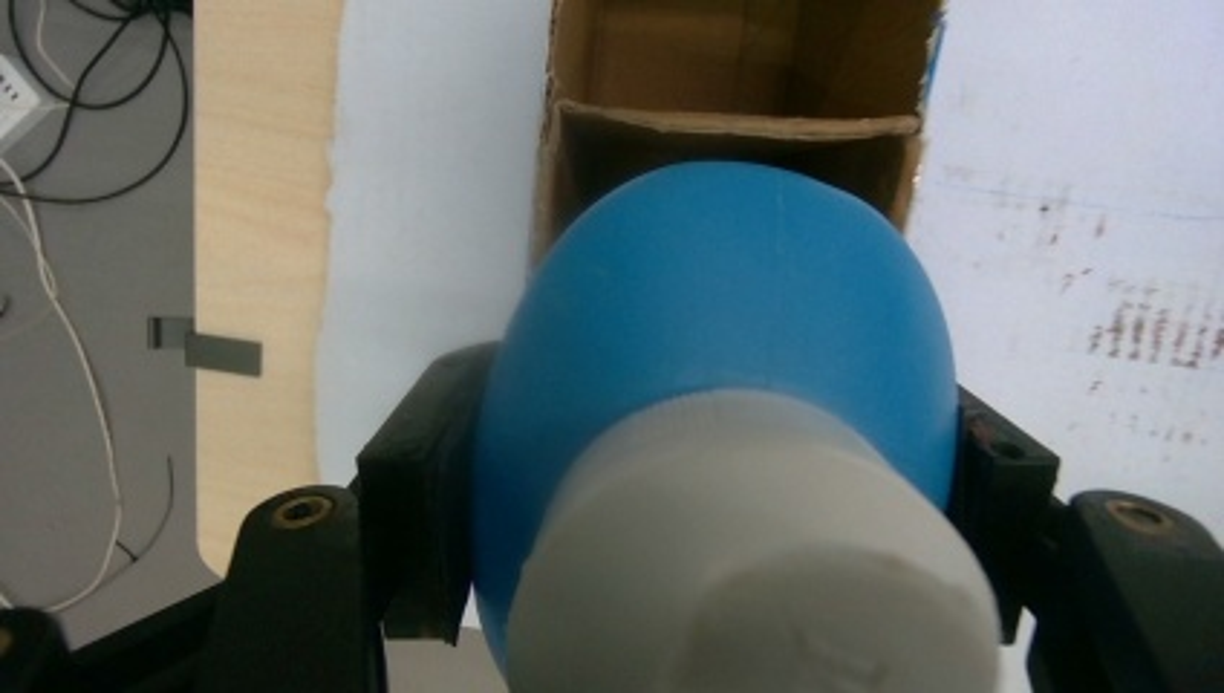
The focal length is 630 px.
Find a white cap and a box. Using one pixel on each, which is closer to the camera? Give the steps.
White cap: pixel (746, 567), depth ≈ 4.5 cm
Box: pixel (780, 82), depth ≈ 30.9 cm
Depths: 4.5 < 30.9
Answer: white cap
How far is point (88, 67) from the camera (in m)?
0.960
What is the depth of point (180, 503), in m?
1.115
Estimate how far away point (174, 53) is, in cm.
94.8
